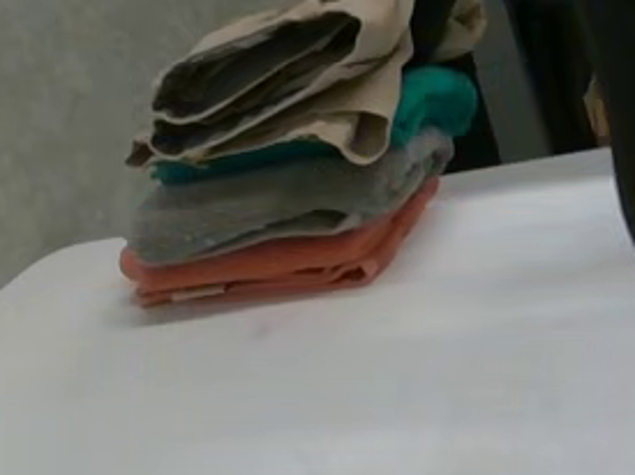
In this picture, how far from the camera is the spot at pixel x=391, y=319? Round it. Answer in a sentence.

The spot at pixel x=391, y=319 sits 59 cm from the camera.

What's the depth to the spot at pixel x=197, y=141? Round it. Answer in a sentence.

Along the camera's viewing axis, the spot at pixel x=197, y=141 is 60 cm out.

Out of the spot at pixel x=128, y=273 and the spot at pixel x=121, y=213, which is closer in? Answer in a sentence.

In the comparison between the spot at pixel x=128, y=273 and the spot at pixel x=121, y=213, the closer to the camera is the spot at pixel x=128, y=273.

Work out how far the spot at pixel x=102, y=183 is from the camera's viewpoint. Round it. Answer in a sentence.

Along the camera's viewing axis, the spot at pixel x=102, y=183 is 110 cm out.

